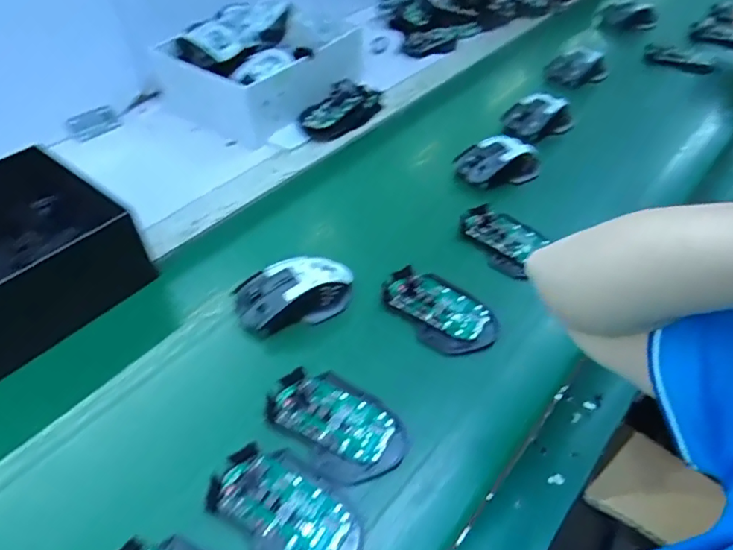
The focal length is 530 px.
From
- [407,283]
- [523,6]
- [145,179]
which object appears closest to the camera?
[407,283]

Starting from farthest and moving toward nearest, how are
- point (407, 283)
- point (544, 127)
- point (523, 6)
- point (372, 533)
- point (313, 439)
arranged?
point (523, 6), point (544, 127), point (407, 283), point (313, 439), point (372, 533)

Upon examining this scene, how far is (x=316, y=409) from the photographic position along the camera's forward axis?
1.436 feet

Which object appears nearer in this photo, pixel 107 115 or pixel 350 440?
pixel 350 440

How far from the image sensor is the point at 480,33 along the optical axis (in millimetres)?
936

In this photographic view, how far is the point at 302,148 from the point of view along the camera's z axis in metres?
0.707

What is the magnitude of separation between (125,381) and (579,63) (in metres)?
0.781

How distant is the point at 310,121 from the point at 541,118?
0.313m

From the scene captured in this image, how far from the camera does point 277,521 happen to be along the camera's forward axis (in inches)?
14.78

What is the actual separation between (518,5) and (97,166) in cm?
77.7

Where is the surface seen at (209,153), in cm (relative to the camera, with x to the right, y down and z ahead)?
(-21.6, -16.7, 74.0)

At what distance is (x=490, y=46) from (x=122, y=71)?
1.959 feet

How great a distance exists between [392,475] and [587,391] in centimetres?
18.4

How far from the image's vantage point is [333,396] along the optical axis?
445mm

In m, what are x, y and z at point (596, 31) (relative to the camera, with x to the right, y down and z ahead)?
(0.412, -0.435, 0.937)

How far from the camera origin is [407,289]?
0.511 meters

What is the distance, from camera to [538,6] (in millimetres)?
995

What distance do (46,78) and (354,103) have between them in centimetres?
43.9

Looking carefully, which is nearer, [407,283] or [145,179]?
[407,283]

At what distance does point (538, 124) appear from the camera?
69.9 cm

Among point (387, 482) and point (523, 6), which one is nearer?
point (387, 482)

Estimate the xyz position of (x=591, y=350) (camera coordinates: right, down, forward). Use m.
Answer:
(0.134, 0.045, 0.312)

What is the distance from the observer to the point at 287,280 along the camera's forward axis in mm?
497
